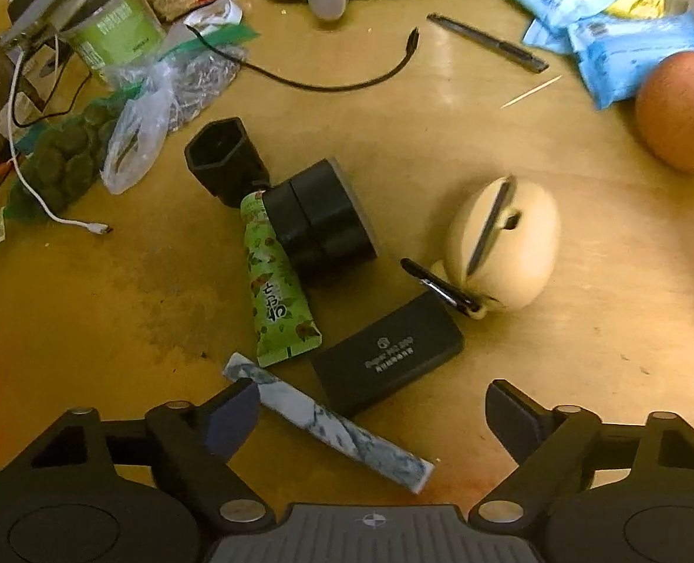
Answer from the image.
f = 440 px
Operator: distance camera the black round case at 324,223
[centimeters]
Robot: Estimated at 19.0cm.
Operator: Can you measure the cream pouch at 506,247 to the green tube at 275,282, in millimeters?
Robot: Roughly 109mm.
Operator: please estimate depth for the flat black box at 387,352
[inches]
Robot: 7.4in from the camera.
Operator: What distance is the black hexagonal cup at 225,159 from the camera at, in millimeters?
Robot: Maybe 226mm.
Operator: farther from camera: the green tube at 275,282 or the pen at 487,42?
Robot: Probably the pen.
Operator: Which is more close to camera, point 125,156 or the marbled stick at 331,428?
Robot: the marbled stick at 331,428
